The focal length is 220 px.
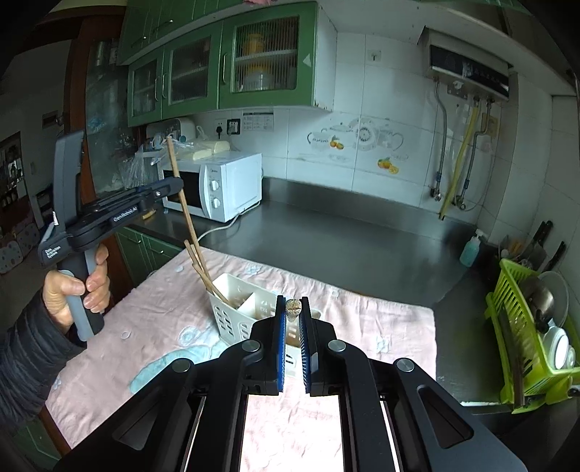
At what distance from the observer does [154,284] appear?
551 millimetres

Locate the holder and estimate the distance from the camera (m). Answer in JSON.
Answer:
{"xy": [232, 316], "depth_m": 0.347}

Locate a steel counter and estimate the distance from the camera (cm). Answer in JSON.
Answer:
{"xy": [344, 236], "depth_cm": 86.2}

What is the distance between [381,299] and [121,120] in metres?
1.632

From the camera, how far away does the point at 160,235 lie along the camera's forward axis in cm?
84.1

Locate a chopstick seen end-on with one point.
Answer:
(293, 307)

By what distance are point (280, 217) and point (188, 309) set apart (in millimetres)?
596

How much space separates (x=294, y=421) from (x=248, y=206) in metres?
0.889

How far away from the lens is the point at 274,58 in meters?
0.577

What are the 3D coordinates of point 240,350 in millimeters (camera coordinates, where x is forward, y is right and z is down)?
(75, -18, 38)

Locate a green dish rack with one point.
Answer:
(526, 326)

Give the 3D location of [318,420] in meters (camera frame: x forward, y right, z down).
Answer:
(0.294, 0.049, 0.294)

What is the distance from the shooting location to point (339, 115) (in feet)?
2.735

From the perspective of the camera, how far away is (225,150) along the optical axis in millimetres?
1023

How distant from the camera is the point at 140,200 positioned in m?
0.167

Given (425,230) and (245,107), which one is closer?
(245,107)

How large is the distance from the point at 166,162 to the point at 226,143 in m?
0.320

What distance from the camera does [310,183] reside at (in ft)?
3.394

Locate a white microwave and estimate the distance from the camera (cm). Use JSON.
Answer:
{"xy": [218, 184], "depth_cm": 80.2}

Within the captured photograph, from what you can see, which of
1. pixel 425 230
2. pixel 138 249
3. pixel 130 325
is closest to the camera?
pixel 130 325

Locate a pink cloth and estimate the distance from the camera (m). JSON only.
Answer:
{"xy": [362, 316], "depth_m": 0.504}

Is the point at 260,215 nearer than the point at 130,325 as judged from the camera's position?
No

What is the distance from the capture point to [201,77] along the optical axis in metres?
0.653
